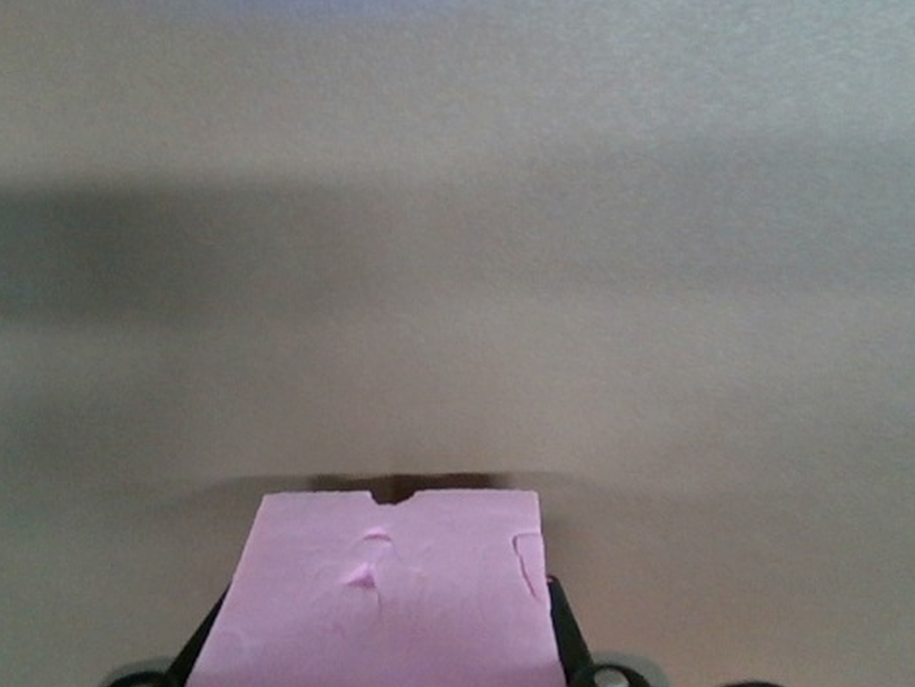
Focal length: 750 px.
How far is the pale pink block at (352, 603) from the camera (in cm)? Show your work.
Actual size: about 5.6 cm
Endpoints: (224, 605), (548, 601)
Apparent size = sqrt((548 - 224)^2 + (605 - 601)^2) = 324 px
Distance = focal length * actual size / apparent size = 750 * 5.6 / 324 = 13.0 cm
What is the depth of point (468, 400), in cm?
17.5
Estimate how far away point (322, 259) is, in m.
0.165
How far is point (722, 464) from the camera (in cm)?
17.8
